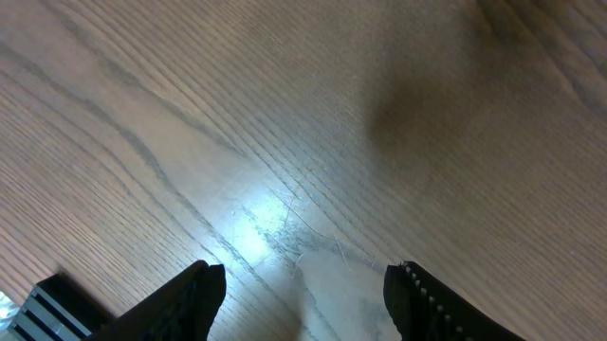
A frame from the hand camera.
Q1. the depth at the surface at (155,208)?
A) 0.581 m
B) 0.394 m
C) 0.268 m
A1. C)

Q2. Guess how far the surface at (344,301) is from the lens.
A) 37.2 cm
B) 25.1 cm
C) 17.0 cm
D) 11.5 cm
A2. B)

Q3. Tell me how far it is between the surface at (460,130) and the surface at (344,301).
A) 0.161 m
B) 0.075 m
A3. A)

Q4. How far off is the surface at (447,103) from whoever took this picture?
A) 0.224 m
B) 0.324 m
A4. A)

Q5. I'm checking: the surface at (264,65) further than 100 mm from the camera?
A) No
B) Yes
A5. B)

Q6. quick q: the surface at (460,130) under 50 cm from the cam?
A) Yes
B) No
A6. A)

